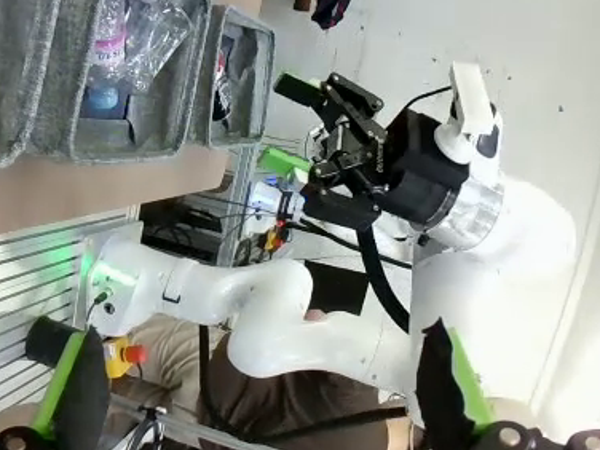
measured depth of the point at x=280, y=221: 222.5 cm
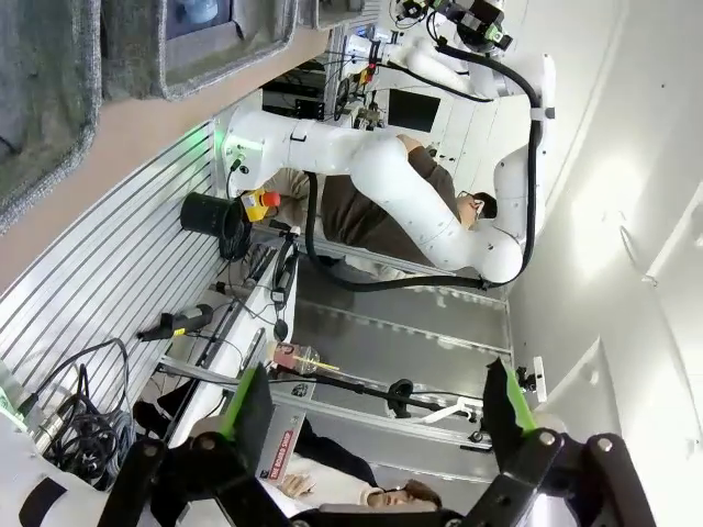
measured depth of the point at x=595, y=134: 284.1 cm
